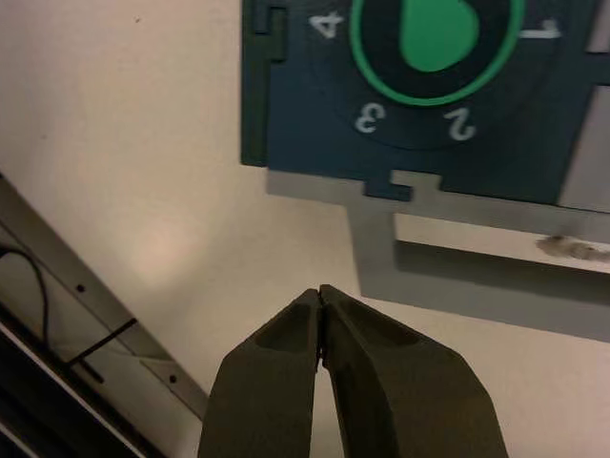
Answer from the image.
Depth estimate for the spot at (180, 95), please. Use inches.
roughly 9.0 in
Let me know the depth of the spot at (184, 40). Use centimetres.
roughly 21.8 cm
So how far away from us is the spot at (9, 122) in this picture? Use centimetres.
roughly 26.3 cm
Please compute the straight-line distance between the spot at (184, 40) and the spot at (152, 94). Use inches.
roughly 1.5 in
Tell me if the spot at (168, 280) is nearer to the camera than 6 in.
no
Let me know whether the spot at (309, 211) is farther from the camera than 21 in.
no
